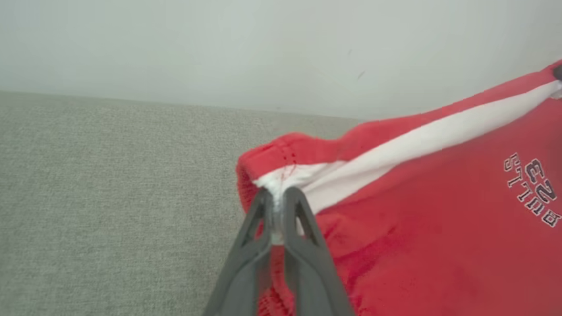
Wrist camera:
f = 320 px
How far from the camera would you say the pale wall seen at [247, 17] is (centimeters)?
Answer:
43.6 cm
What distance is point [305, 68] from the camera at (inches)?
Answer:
19.4 in
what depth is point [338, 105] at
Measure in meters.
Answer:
0.541 m
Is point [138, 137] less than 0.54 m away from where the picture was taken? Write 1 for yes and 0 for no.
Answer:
1
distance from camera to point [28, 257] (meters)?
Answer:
0.158 m
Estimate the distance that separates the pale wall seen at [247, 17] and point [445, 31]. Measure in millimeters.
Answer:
306 mm
